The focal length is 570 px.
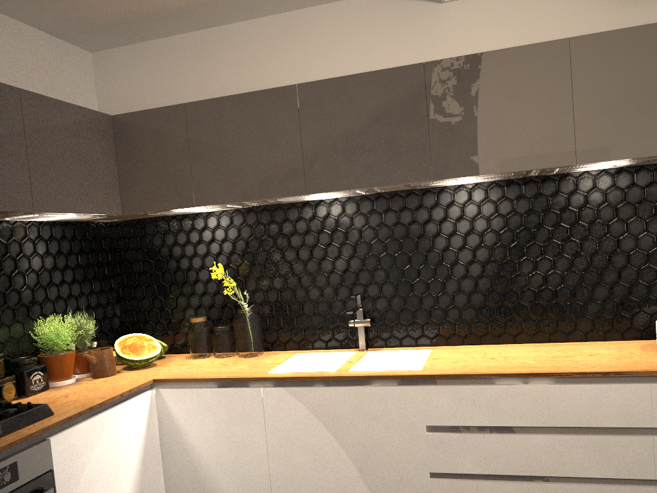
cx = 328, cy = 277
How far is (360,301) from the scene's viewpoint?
3.00 m

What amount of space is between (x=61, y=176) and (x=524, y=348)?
2.32m

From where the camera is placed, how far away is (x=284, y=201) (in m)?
3.03

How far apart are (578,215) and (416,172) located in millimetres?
829

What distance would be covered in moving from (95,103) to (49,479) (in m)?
2.26

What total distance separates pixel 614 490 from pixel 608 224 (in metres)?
1.20

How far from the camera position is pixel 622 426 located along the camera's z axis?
2.20 meters

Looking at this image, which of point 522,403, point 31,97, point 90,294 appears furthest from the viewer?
point 90,294

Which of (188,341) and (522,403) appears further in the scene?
(188,341)

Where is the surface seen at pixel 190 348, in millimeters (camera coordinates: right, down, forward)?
(-775, 400, 3197)

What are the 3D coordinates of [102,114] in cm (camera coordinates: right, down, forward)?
(-116, -84, 292)

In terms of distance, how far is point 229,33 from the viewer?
3.16 metres

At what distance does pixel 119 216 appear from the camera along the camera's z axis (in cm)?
315

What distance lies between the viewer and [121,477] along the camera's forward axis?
2.49 meters

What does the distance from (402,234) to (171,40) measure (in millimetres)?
1741

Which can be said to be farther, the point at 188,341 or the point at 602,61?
the point at 188,341

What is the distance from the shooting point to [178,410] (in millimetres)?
2740

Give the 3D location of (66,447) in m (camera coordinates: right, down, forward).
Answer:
(-1.01, 0.66, 2.19)

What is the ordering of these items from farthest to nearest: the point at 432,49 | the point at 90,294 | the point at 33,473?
1. the point at 90,294
2. the point at 432,49
3. the point at 33,473

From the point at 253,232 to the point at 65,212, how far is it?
3.21 feet

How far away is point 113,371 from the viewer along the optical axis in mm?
2928

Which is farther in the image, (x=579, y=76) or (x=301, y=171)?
(x=301, y=171)

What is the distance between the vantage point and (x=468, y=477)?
240cm
